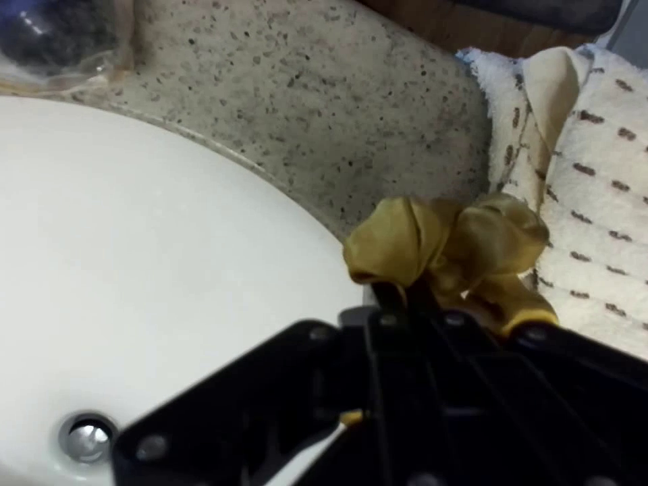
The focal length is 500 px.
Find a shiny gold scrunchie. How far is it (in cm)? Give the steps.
Position in the image: (454, 245)
Edges: (349, 271), (534, 263)
Apparent size = sqrt((534 - 349)^2 + (271 - 263)^2) = 185 px
Real size ≈ 5.7 cm
Depth = focal length * real size / apparent size = 500 * 5.7 / 185 = 15.4 cm
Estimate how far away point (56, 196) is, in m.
0.259
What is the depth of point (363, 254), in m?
0.157
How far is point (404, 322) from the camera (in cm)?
12.8
